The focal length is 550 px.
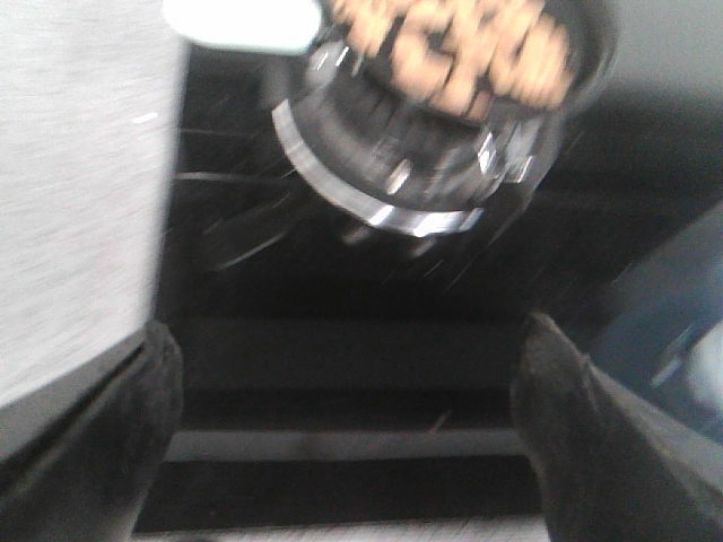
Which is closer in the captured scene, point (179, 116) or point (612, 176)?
point (179, 116)

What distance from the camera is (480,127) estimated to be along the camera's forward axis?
263 millimetres

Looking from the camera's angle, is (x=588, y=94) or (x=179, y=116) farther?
(x=179, y=116)

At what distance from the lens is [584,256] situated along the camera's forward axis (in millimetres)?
343

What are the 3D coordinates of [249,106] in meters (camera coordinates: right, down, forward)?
(-0.070, -0.086, 0.342)

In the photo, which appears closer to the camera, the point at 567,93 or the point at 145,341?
the point at 145,341

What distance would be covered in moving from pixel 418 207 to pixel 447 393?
10.4 cm

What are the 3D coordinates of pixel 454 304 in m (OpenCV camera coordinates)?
(0.052, 0.033, 0.310)

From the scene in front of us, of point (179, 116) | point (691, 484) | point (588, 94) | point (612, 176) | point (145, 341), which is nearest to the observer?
point (691, 484)

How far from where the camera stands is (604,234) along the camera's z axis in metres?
0.35

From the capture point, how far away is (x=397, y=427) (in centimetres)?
27.4

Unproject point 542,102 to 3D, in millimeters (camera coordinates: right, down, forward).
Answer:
(94, -75, 291)

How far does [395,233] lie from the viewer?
32.2cm

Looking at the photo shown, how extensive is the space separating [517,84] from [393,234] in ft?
0.35

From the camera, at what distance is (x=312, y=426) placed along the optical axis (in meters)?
0.27

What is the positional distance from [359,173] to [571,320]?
14.9 centimetres

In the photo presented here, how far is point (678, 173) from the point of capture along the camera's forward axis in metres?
0.39

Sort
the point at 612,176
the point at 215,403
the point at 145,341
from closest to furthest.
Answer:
1. the point at 145,341
2. the point at 215,403
3. the point at 612,176

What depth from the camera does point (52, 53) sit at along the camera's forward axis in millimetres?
334

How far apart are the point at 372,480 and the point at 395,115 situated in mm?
192

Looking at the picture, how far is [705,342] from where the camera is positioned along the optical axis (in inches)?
12.36

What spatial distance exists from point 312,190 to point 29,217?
5.79 inches
